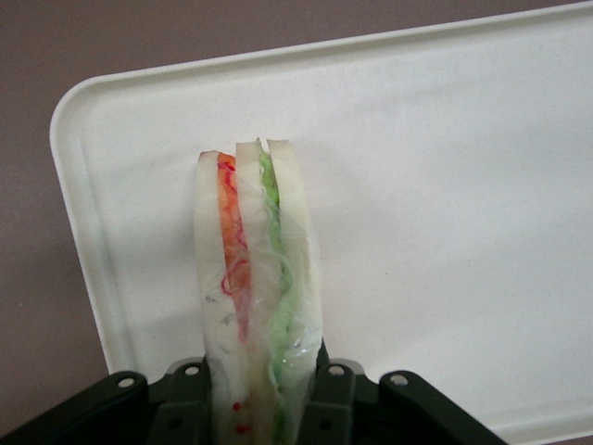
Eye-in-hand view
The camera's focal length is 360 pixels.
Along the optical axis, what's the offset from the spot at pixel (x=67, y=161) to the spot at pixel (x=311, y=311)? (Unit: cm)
-6.9
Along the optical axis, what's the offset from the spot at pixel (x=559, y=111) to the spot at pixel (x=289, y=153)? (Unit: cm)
-5.2
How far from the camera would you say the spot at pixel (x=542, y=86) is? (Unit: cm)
21.6
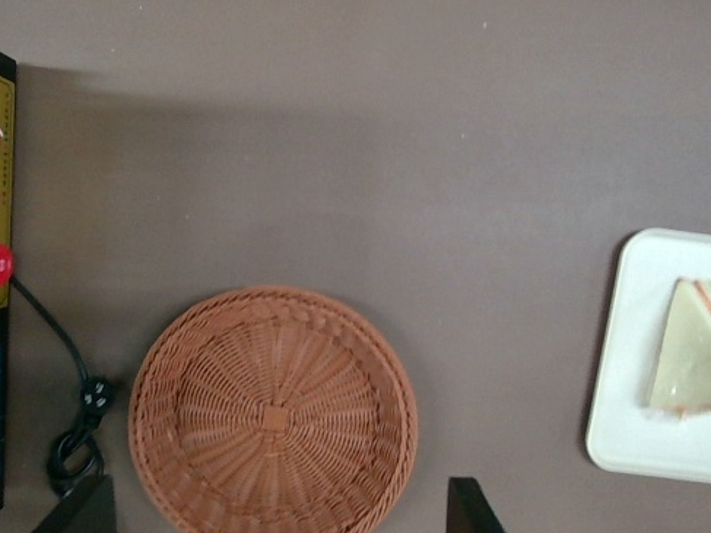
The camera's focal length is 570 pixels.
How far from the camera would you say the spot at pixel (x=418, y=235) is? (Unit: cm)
60.9
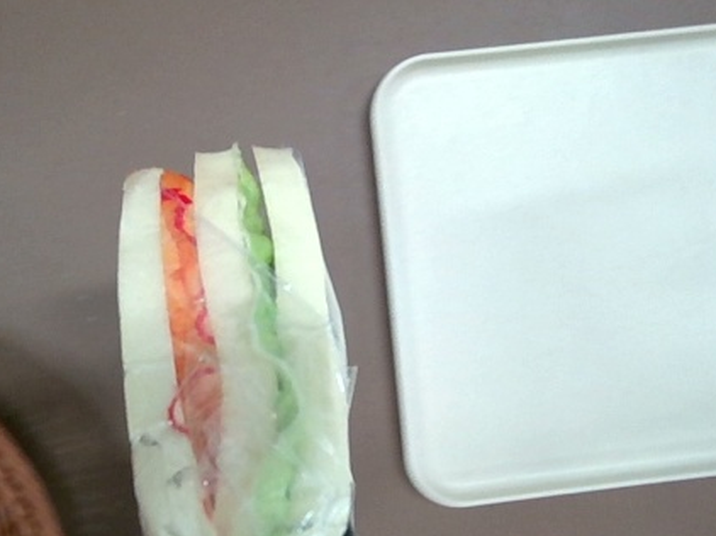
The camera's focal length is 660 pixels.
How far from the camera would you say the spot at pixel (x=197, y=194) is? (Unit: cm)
16.0
